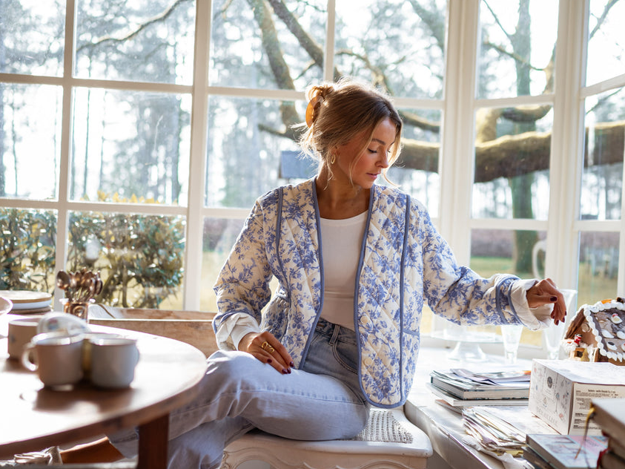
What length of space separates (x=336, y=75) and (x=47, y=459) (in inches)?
79.5

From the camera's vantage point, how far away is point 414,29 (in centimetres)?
289

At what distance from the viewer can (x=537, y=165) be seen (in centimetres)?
273

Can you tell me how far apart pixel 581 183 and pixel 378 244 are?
126 cm

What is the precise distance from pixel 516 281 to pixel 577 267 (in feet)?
3.40

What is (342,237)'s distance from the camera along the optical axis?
6.11 ft

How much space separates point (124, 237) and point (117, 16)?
1.01m

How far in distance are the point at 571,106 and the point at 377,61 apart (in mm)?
876

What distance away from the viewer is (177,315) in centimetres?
258

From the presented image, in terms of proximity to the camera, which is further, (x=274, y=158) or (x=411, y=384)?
(x=274, y=158)

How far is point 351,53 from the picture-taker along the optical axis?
2863mm

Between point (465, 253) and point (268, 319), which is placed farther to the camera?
point (465, 253)

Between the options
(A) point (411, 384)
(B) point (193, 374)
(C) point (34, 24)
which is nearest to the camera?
(B) point (193, 374)

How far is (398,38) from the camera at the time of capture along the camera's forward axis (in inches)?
114

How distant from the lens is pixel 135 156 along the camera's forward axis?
9.09 ft

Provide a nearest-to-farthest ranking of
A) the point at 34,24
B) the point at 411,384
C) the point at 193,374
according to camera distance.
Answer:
the point at 193,374, the point at 411,384, the point at 34,24

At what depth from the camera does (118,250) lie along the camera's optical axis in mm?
2751

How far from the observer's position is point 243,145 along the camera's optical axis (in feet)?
9.24

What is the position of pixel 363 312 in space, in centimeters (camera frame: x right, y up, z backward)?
(15, -22, -174)

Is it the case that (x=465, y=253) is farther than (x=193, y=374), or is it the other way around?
(x=465, y=253)

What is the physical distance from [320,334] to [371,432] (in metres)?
0.31

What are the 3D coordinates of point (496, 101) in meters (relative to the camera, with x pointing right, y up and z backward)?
(0.84, 0.61, -2.81)

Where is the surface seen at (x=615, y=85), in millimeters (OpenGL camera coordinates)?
(1159, 569, -2378)
